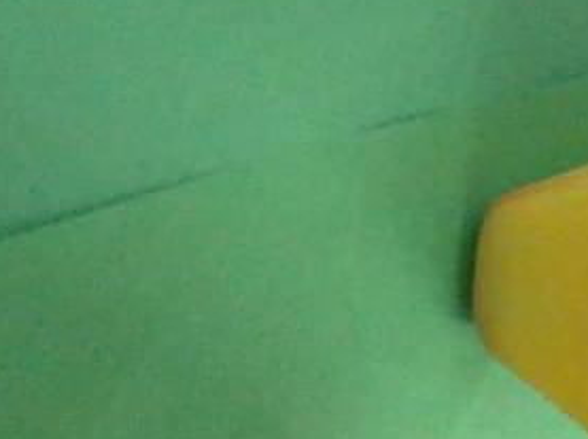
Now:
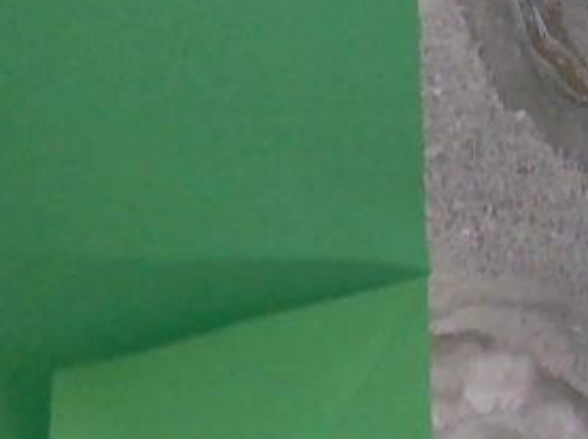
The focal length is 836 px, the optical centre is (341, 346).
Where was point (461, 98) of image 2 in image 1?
out of view
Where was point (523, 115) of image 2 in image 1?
out of view
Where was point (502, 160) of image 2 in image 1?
out of view
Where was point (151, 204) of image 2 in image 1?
out of view
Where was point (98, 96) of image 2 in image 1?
out of view
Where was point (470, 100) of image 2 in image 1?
out of view
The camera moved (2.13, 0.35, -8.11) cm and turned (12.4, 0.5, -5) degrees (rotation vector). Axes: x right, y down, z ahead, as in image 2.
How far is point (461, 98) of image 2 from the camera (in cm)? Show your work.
Match in image 1: out of view, so can't triangulate
Depth ≈ 18.8 cm
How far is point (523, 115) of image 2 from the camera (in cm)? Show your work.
Match in image 1: out of view, so can't triangulate
Depth ≈ 20.0 cm
